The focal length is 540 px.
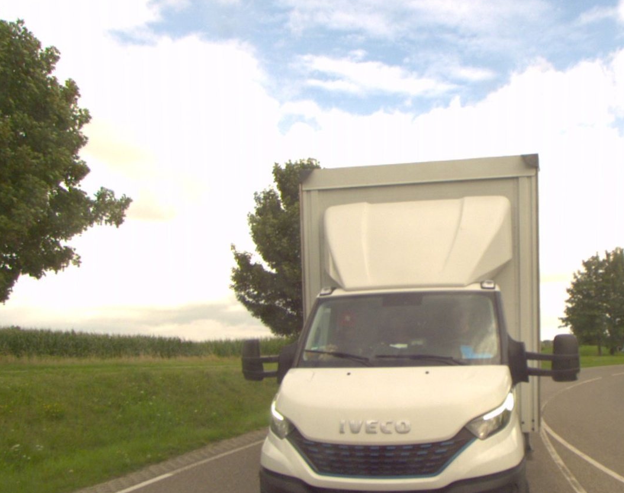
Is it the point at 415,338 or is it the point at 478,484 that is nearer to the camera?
the point at 478,484

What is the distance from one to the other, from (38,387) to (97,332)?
27.5 metres

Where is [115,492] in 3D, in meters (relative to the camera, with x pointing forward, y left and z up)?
(6.85, 2.41, -3.08)

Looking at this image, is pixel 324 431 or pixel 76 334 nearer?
pixel 324 431

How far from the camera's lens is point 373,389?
4.01m

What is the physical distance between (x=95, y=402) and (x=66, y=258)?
6.79 metres

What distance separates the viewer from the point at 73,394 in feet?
36.1

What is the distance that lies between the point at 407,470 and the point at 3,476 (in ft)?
22.8

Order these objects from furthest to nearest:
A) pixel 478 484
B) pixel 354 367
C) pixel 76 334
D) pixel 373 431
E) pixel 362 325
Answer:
pixel 76 334, pixel 362 325, pixel 354 367, pixel 373 431, pixel 478 484

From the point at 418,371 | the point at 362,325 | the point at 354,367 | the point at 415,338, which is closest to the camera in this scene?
the point at 418,371

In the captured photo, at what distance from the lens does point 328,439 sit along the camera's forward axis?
3.45 metres

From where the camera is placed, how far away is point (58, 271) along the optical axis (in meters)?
17.1

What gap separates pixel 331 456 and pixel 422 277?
223 centimetres

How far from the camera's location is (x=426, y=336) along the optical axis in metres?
5.32

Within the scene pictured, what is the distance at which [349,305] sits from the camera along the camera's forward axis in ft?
16.2

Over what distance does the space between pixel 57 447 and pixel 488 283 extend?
7.64m

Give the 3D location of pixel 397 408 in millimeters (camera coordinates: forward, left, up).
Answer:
(3767, -643, -1162)

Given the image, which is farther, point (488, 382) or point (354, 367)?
point (354, 367)

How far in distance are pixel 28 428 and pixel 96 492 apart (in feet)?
10.5

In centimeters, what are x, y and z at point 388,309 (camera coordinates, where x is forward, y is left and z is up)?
(497, -75, -57)

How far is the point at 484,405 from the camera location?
3685 millimetres

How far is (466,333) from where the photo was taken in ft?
17.1

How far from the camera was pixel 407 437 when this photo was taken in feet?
11.5
